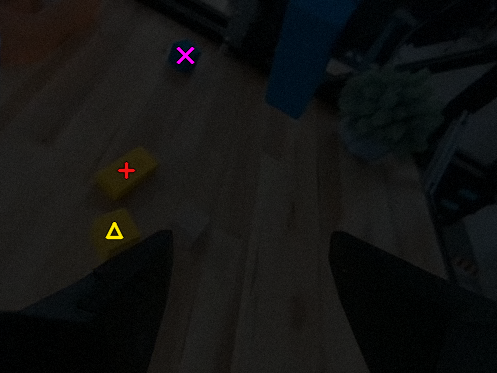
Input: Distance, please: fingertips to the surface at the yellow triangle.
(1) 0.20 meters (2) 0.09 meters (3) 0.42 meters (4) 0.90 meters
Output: 1
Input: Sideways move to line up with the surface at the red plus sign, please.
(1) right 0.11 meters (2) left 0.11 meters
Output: 2
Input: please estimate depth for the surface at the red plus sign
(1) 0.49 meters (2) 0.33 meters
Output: 2
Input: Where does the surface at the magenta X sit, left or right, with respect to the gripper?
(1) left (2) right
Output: 1
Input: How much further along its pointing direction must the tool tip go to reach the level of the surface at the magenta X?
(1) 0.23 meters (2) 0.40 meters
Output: 2
